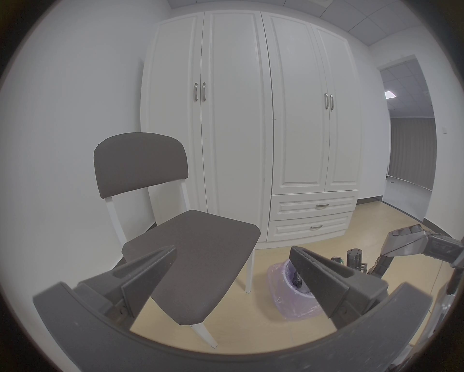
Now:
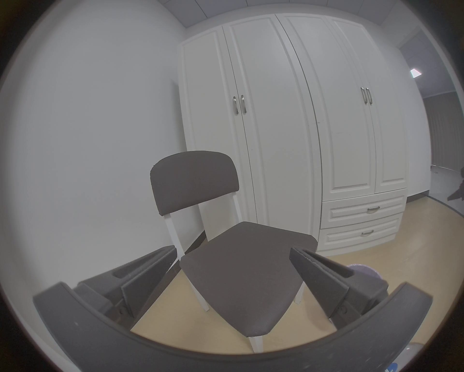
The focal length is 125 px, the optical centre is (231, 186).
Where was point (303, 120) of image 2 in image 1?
[260, 116]
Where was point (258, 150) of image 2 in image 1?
[212, 139]
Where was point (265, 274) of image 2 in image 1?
[204, 260]
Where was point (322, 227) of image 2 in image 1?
[271, 219]
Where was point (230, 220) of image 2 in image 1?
[179, 208]
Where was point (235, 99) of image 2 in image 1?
[196, 85]
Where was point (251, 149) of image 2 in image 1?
[206, 138]
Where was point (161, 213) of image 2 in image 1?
[102, 196]
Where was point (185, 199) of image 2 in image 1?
[128, 182]
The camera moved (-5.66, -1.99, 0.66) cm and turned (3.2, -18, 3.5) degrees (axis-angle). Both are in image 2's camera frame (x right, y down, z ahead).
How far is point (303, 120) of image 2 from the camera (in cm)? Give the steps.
Match in image 1: (260, 116)
Lens distortion: too large to triangulate
Estimated depth ~ 56.1 cm
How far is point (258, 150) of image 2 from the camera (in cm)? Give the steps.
Match in image 1: (212, 139)
Lens distortion: small
With the camera's turn undone = (212, 139) rotated by (-3.2, 18, -3.5) degrees = (249, 147)
Parallax in x = 249 - 258 = -9 px, too small to triangulate
Estimated depth ~ 66.8 cm
